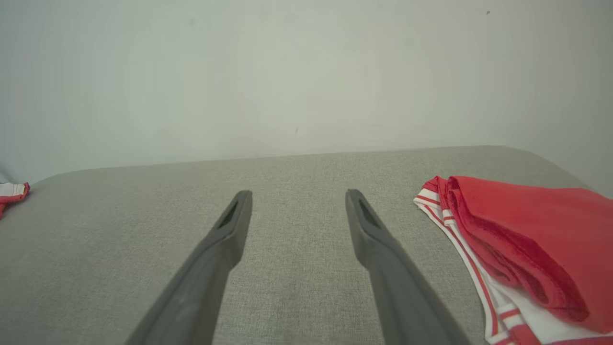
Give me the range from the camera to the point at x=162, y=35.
The range from the camera to the point at x=162, y=35 is 0.477 meters.
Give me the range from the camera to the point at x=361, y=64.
The range from the camera to the point at x=361, y=64 is 0.464 meters.
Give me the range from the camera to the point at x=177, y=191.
The range from the camera to the point at x=177, y=191 is 0.342 meters.
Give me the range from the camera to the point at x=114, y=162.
The range from the camera to the point at x=114, y=162 is 0.660 meters.
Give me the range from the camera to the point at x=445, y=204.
The range from the camera to the point at x=445, y=204 is 0.236 meters.
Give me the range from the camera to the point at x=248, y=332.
The range from the camera to the point at x=248, y=332 is 0.172 meters.
